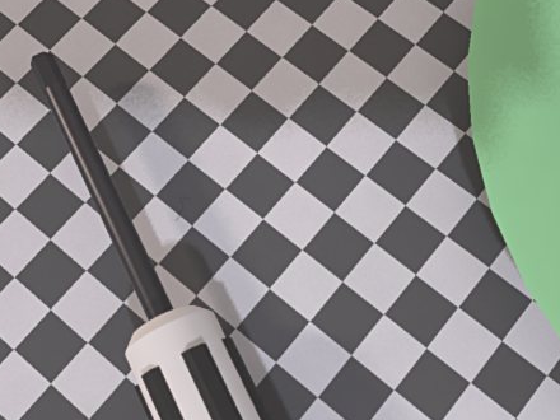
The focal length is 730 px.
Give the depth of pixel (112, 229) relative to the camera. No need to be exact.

It's 17 centimetres away.

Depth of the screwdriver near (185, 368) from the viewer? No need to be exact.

The depth is 15 centimetres.

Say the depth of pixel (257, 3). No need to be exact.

The depth is 20 centimetres.

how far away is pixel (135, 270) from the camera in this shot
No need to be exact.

About 16 centimetres from the camera.

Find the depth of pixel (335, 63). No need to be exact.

It's 19 centimetres away.

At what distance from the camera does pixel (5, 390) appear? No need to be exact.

Around 17 centimetres.

